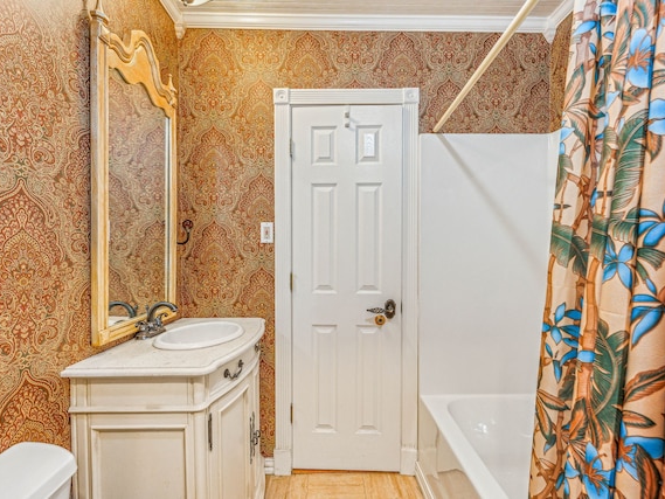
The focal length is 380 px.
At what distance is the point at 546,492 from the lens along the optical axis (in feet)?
2.76

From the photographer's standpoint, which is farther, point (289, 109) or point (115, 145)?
point (289, 109)

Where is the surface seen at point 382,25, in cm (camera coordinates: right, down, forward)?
(29, -128, 214)

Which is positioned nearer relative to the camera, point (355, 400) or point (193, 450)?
point (193, 450)

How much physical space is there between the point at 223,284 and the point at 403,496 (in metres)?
1.51

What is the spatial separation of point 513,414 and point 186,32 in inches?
110

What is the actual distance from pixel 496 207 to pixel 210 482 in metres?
1.88

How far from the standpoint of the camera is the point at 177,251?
7.09ft

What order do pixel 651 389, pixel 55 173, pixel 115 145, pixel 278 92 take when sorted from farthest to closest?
pixel 278 92
pixel 115 145
pixel 55 173
pixel 651 389

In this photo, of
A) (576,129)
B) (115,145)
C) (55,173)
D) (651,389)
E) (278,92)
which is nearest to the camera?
(651,389)

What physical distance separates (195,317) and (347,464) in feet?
4.03

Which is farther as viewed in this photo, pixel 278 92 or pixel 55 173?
pixel 278 92

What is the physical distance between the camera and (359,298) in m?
2.17

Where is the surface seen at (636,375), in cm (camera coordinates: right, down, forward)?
(50, 21, 60)

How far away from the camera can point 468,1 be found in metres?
2.01

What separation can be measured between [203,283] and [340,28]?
1661mm

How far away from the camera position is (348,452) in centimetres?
218

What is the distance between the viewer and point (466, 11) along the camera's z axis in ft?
6.84

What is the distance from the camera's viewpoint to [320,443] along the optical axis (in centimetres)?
219

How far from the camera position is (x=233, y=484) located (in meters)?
1.54

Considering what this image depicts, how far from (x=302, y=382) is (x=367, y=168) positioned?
130cm

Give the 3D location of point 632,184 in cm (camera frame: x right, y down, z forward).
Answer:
(51, -11, 63)

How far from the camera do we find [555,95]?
2097 mm
